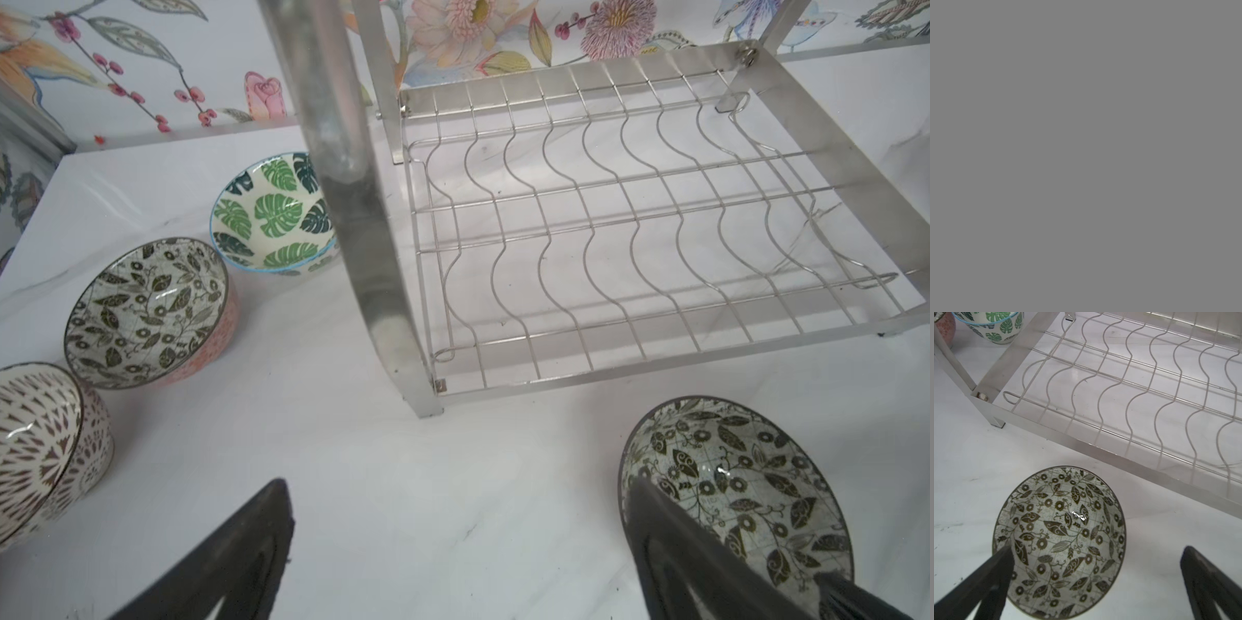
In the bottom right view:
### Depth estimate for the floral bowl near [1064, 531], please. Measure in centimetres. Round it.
20 cm

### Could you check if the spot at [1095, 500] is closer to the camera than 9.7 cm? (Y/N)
N

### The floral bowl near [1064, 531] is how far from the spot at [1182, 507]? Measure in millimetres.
149 mm

